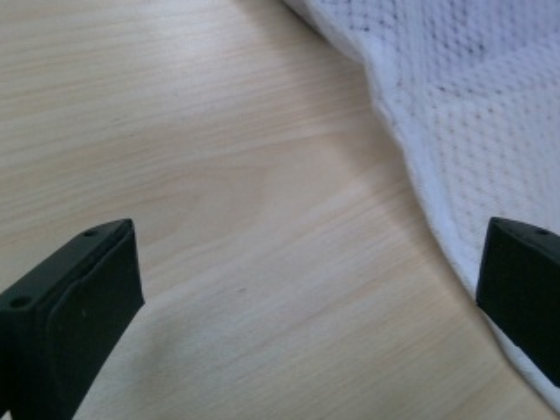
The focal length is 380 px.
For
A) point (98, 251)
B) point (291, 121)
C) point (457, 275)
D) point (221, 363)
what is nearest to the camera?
point (98, 251)

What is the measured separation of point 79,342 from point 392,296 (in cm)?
10.9

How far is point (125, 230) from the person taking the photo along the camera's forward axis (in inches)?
3.47

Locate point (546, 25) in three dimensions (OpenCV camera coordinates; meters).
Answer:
(0.142, -0.098, 0.204)

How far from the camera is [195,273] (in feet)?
0.446

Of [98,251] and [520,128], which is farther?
[520,128]

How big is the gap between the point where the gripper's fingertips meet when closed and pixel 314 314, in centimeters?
3.7

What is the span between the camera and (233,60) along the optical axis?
18.9 centimetres

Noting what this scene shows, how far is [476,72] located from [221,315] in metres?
0.171

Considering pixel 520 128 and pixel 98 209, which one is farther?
pixel 520 128

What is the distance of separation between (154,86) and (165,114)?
0.018m

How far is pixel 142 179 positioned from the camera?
5.93 inches

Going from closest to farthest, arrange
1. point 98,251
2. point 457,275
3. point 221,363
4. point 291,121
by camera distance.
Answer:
point 98,251 < point 221,363 < point 457,275 < point 291,121

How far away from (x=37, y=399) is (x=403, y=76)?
157 millimetres

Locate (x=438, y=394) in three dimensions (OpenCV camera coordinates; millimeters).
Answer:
(53, 62, 128)

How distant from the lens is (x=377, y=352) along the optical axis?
0.132 m

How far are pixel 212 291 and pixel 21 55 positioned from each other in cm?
14.3

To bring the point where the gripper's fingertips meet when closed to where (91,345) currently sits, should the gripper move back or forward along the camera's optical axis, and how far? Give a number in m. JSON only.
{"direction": "back", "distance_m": 0.041}

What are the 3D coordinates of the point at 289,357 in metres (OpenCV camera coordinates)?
(0.003, 0.049, 0.127)

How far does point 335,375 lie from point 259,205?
0.223 feet

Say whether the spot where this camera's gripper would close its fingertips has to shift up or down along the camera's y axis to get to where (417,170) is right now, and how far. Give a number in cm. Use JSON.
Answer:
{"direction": "up", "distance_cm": 2.3}

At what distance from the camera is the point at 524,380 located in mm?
135

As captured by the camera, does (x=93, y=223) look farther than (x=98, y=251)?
Yes

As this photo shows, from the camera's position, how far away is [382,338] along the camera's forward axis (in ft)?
0.441

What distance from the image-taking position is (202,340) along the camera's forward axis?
126mm

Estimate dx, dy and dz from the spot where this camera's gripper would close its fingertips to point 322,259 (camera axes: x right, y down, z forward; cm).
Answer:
(0.9, 1.1, 3.2)

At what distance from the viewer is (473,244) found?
0.155 m
